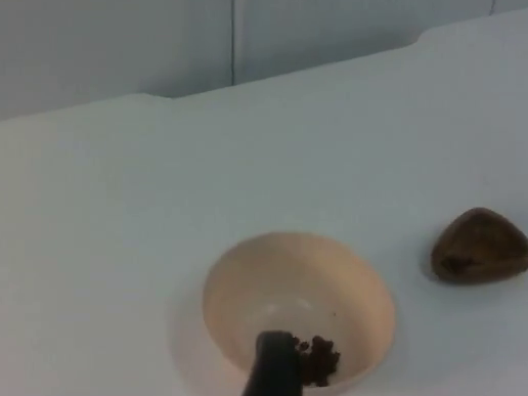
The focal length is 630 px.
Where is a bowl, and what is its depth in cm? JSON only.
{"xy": [301, 284], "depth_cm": 53.7}
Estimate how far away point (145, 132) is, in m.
0.724
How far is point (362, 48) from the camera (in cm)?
87.3
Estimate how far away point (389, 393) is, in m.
0.491
